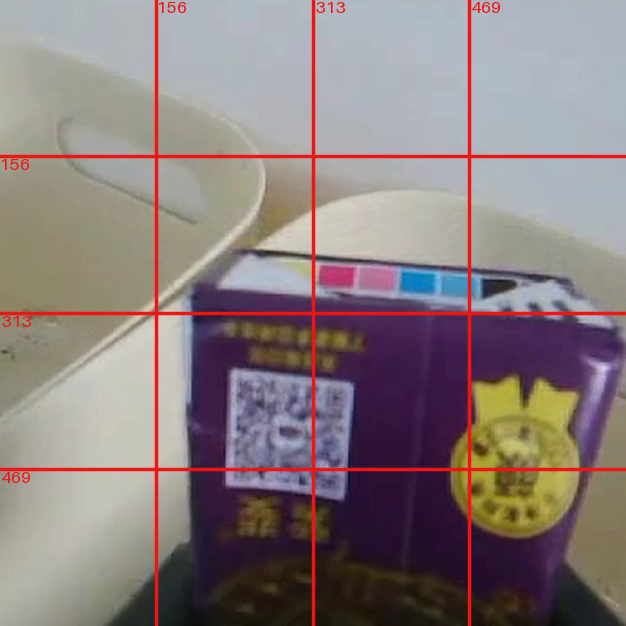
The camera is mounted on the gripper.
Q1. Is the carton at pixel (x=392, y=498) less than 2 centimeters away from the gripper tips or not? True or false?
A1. False.

